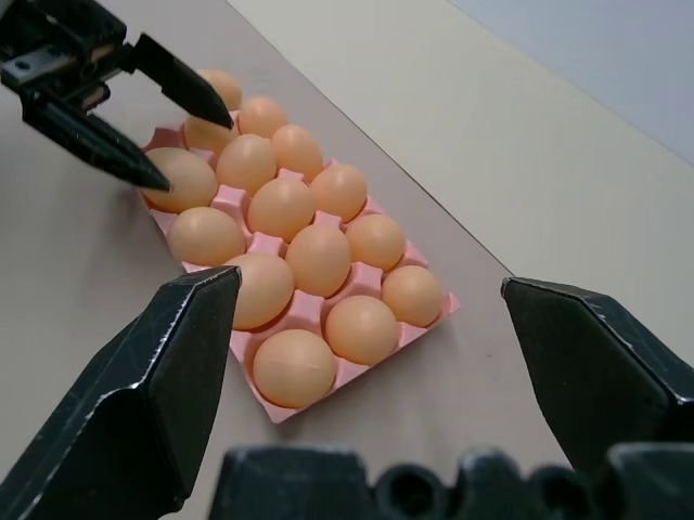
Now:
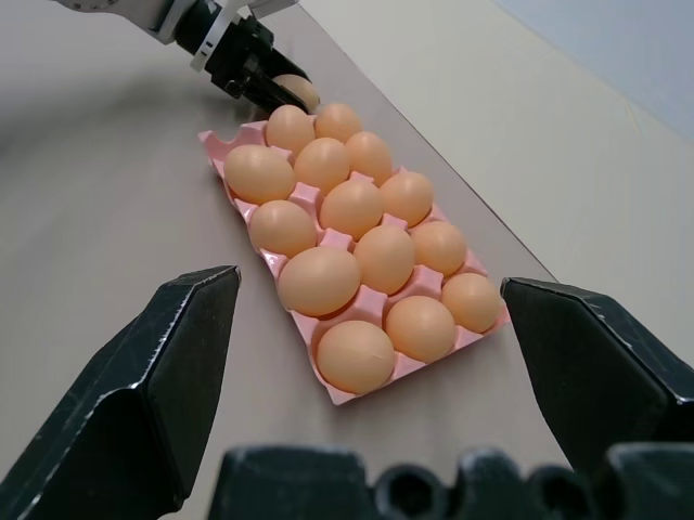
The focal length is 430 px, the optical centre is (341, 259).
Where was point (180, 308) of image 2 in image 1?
on the gripper
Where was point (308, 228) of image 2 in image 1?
[234, 233]
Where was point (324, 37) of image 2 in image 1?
[246, 28]
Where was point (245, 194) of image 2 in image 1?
[163, 203]
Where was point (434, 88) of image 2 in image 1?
[363, 76]
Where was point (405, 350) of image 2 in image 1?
[346, 355]
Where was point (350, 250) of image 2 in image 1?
[282, 254]
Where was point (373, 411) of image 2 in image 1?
[320, 422]
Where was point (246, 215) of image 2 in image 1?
[164, 225]
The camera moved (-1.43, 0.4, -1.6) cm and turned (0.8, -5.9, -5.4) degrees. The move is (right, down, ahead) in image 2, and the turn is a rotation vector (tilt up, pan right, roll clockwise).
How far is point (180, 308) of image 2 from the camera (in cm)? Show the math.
Same point in image 1: it moves with the camera, so can't triangulate
Depth by eye ≈ 7.0 cm
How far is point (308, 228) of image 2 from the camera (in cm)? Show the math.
Same point in image 1: (234, 233)
Lens distortion: small
Without the rotation = (234, 233) rotated by (-0.8, 5.9, 5.4) degrees = (283, 232)
Disparity in x = 283 - 308 = -25 px
Pixels from centre = 283 - 341 = -58 px
Depth = (focal length × move right - pixels from centre × move ahead) / disparity = (430 × (-1.43) - (-58) × (-1.6)) / (-25) = (-614.9 - 92.8) / (-25) = -707.7 / (-25) = 28.3 cm
